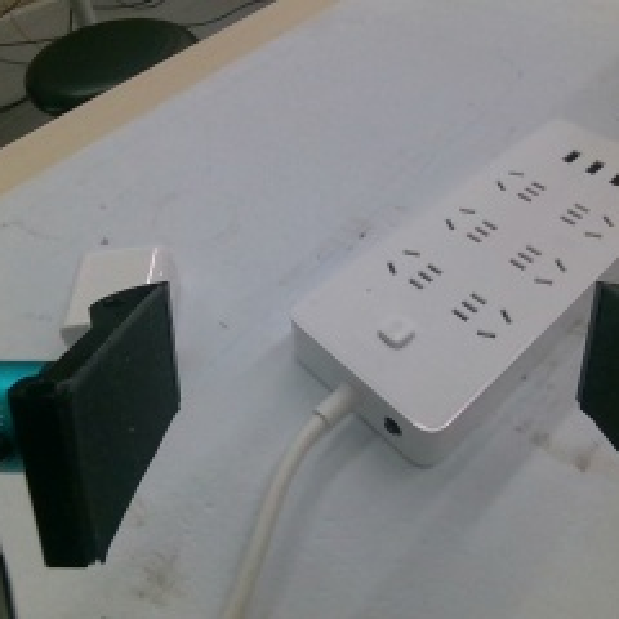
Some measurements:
The estimated depth of the power strip at (426,328) from the camera is 9.2in.
Width-wise, the power strip at (426,328) comes in at 3.4in.
